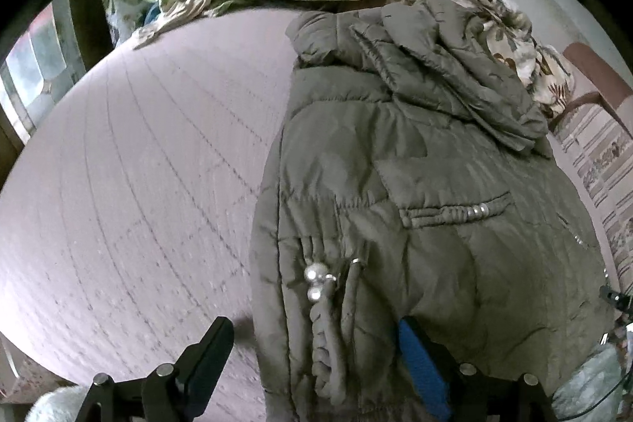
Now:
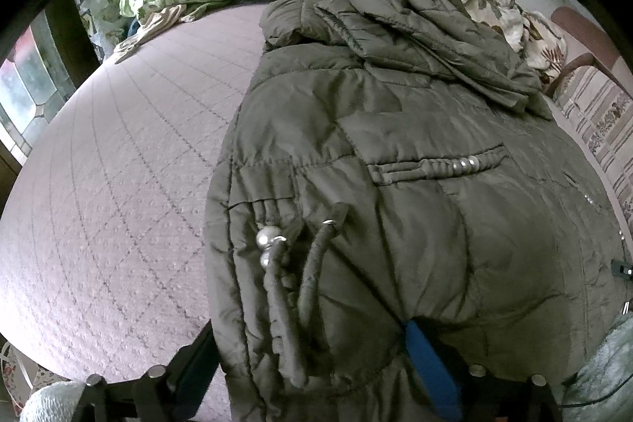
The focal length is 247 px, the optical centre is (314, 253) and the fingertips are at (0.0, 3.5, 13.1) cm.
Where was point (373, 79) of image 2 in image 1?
[404, 117]
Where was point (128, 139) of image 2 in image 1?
[151, 139]
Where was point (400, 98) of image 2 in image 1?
[425, 139]
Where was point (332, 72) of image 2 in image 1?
[368, 107]
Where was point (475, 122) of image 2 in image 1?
[486, 167]
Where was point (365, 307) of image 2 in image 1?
[389, 338]
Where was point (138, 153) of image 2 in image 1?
[165, 157]
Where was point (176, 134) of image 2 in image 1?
[207, 143]
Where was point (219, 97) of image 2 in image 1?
[250, 109]
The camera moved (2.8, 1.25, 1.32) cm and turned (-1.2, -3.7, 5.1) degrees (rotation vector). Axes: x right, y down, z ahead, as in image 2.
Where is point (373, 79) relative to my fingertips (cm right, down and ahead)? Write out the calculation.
Same point in image 1: (404, 117)
Lens distortion: noticeable, but triangulation still works here
Without the rotation = (404, 117) rotated by (1.2, 3.7, -5.1) degrees = (410, 98)
Disparity in x = 410 - 373 = 37 px
Pixels from centre = 410 - 314 = 96 px
Depth = (focal length · move right - pixels from centre · move ahead) / disparity = (247 · 2.8 - 96 · 1.32) / 37 = (691.6 - 126.72) / 37 = 564.88 / 37 = 15.3 cm
Right of the camera ≈ 4.7 cm
Down from the camera ≈ -13.5 cm
Offset = (right, down, depth) - fingertips = (4.7, -13.5, 15.3) - (0.0, 3.5, 13.1) = (4.7, -17.0, 2.2) cm
Is that point where the fingertips would close? no
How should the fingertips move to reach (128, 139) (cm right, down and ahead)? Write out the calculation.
Same point in image 1: (151, 139)
Lens distortion: too large to triangulate
Depth ≈ 15.5 cm
Right of the camera ≈ -16.5 cm
Down from the camera ≈ -10.2 cm
Offset = (right, down, depth) - fingertips = (-16.5, -10.2, 15.5) - (0.0, 3.5, 13.1) = (-16.5, -13.7, 2.4) cm
Is that point where the fingertips would close? no
